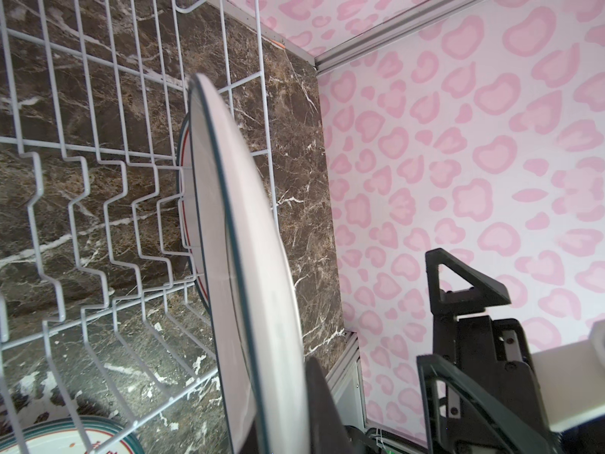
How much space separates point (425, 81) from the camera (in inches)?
22.93

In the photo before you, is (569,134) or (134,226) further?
(569,134)

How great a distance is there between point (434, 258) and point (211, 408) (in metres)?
0.351

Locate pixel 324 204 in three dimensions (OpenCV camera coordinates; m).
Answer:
(0.056, -0.053, 0.651)

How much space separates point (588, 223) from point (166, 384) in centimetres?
74.7

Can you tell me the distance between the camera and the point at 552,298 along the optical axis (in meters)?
0.537

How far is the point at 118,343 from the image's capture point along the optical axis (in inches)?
10.56

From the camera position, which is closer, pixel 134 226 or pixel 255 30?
pixel 134 226

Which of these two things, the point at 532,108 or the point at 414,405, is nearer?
the point at 532,108

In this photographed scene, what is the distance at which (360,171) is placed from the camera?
2.304 ft

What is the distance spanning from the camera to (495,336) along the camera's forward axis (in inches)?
9.19

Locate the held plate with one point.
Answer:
[247, 255]

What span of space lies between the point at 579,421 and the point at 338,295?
1.774 ft

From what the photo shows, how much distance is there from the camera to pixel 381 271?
72.1cm

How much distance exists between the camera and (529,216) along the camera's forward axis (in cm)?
53.1

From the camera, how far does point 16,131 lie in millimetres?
210

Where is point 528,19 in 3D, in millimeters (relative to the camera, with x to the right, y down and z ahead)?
(413, -356, 476)

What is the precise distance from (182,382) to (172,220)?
0.645 feet
